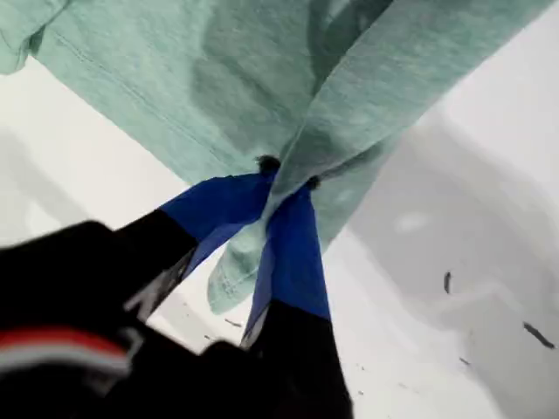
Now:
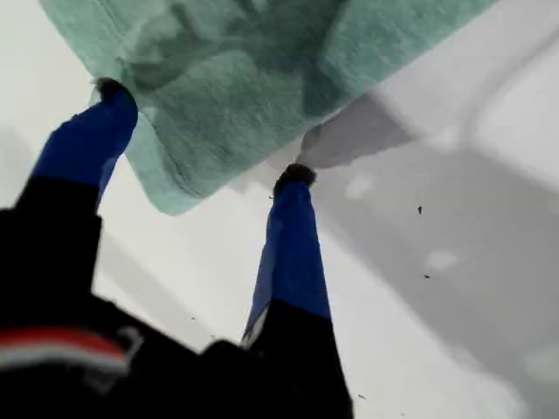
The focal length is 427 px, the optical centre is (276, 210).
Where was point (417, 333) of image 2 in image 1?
[340, 283]
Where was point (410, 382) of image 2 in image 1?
[342, 329]
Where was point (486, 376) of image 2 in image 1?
[396, 316]
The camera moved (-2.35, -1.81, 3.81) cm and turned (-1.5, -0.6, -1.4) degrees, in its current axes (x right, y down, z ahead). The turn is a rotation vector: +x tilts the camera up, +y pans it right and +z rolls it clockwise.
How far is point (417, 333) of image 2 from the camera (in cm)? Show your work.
In image 1: (340, 283)
Lens distortion: small
With the camera's turn undone = (340, 283) rotated by (1.5, 0.6, 1.4) degrees = (343, 273)
Parallax in x = 343 - 417 = -74 px
Pixels from centre = 343 - 276 = 67 px
Depth = (focal length * move right - pixels from centre * move ahead) / parallax = (427 * (-2.35) - 67 * 3.81) / (-74) = (-1003.45 - 255.27) / (-74) = -1258.72 / (-74) = 17.0 cm
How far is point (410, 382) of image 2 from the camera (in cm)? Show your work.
In image 1: (342, 329)
Lens distortion: small
With the camera's turn undone = (342, 329) rotated by (1.5, 0.6, 1.4) degrees = (343, 319)
Parallax in x = 343 - 410 = -67 px
Pixels from centre = 343 - 276 = 67 px
Depth = (focal length * move right - pixels from centre * move ahead) / parallax = (427 * (-2.35) - 67 * 3.81) / (-67) = (-1003.45 - 255.27) / (-67) = -1258.72 / (-67) = 18.8 cm
